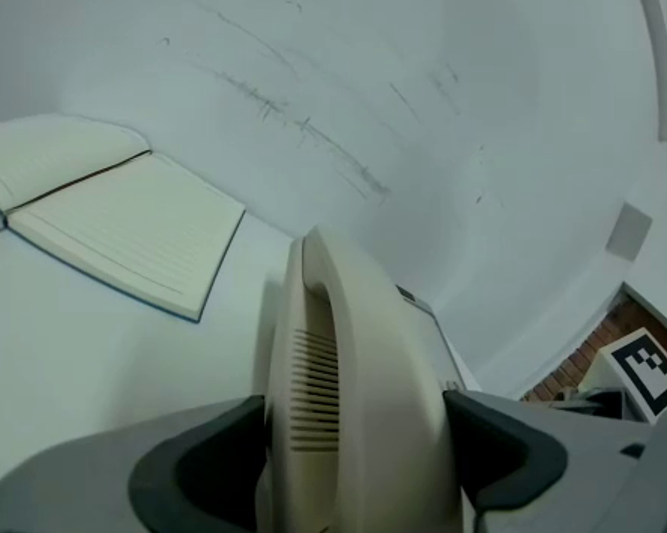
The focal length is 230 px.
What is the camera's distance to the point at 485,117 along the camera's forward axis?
0.301 metres

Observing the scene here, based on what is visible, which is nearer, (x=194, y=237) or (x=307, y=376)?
(x=307, y=376)

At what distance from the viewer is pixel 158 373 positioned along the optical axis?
93 mm

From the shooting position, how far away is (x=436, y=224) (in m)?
0.396

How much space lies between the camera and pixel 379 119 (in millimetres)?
286

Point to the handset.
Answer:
(353, 356)

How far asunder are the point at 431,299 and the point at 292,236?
0.357 m

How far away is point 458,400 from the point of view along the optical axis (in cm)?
6.9

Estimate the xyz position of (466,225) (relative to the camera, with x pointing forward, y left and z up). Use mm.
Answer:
(411, -265, 86)

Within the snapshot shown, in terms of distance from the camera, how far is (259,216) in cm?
32.2

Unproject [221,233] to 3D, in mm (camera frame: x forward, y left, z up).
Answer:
(219, 113, 34)

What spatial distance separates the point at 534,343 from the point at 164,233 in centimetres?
122.5

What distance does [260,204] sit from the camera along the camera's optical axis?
12.40 inches

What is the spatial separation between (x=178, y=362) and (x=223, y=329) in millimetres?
40

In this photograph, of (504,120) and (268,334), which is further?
(504,120)

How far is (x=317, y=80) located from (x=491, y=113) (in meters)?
0.290

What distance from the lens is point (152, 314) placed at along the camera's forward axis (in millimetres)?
114

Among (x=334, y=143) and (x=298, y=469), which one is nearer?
(x=298, y=469)
